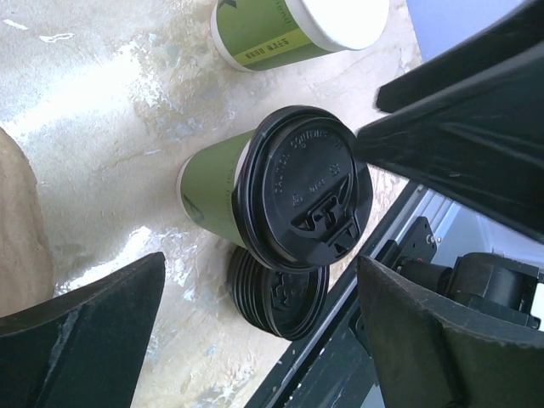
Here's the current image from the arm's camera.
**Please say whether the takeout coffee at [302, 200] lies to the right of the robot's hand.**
yes

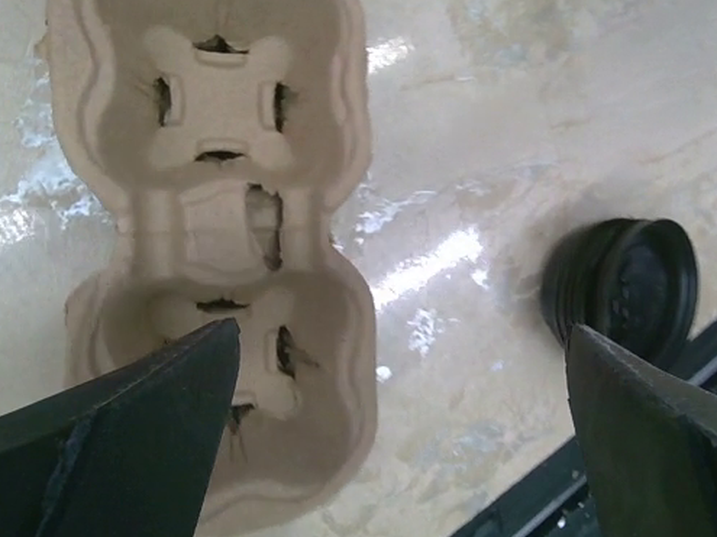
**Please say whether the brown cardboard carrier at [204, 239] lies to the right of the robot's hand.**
no

